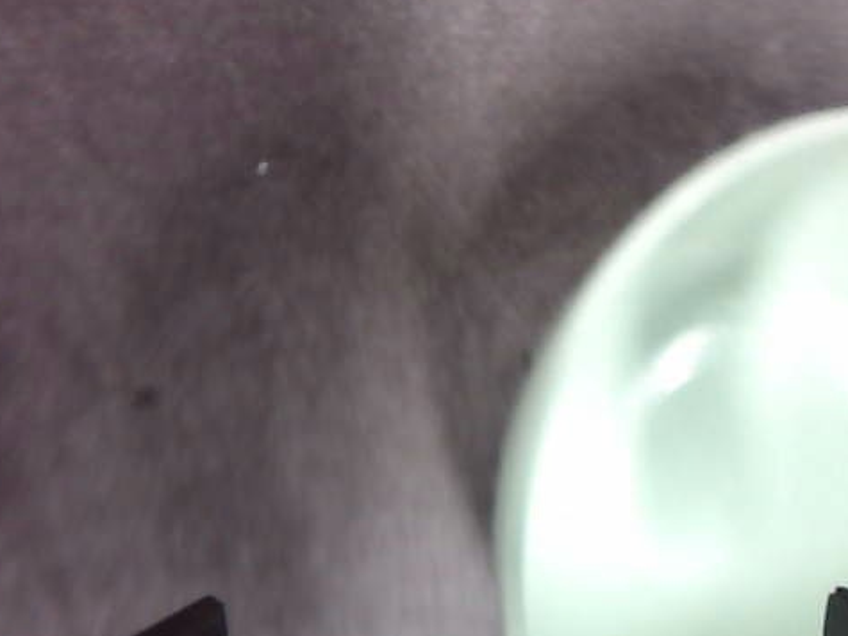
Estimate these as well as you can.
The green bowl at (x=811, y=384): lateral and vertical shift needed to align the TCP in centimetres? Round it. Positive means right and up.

[6, 1]

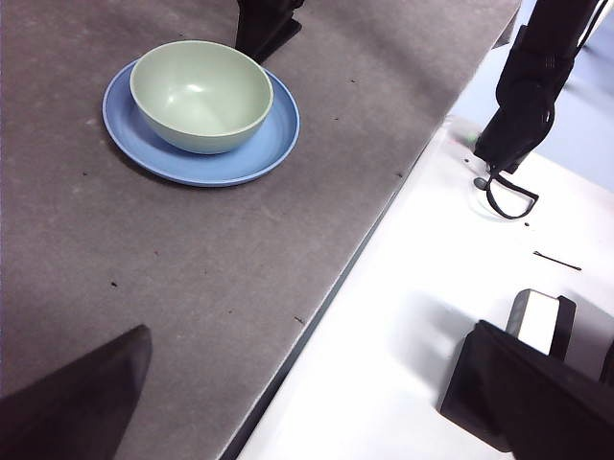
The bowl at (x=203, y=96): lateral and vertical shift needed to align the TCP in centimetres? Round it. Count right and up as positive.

[-12, 4]

